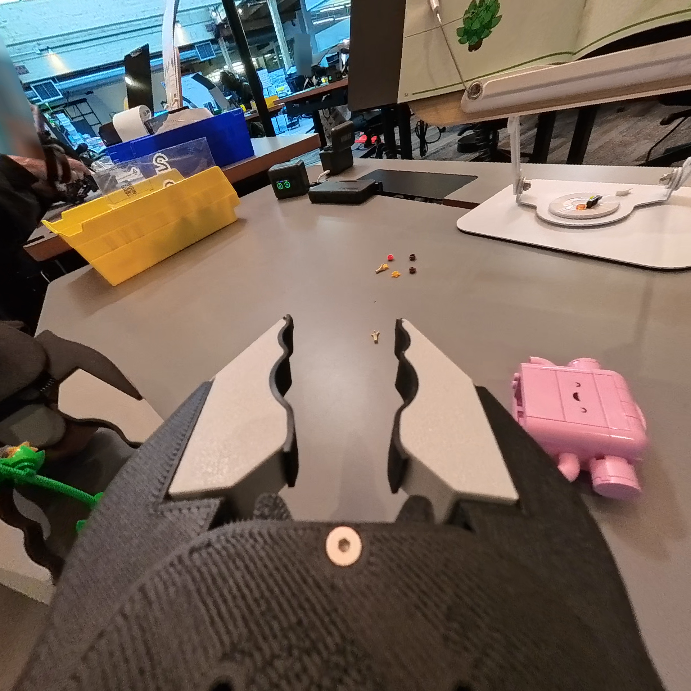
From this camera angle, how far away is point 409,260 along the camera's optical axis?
0.34m

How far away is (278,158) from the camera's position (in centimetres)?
79.1

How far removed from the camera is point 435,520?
0.221ft

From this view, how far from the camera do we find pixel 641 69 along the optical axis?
0.599 ft

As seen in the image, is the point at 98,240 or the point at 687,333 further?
the point at 98,240

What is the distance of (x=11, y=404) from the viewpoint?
165 mm

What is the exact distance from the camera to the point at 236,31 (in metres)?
1.22

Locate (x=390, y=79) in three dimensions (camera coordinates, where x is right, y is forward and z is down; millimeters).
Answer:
(43, 278, -255)

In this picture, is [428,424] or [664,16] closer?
[428,424]

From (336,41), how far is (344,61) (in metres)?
3.24

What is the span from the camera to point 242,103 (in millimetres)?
3979

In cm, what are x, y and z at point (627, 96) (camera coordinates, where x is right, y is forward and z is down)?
(19.7, 20.3, -17.4)

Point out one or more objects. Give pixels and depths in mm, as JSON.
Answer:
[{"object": "open instruction booklet", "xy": [523, 34], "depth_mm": 214}, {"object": "blue bin", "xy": [227, 138], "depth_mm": 749}, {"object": "pink lego pot", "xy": [577, 415], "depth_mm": 140}, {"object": "yellow bin", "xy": [149, 220], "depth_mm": 497}]

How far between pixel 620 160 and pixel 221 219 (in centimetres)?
263.3

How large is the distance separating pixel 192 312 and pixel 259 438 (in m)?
0.35

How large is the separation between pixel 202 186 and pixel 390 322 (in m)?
0.48

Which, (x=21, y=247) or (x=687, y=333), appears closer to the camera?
(x=687, y=333)

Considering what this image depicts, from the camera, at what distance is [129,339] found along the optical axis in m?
0.36
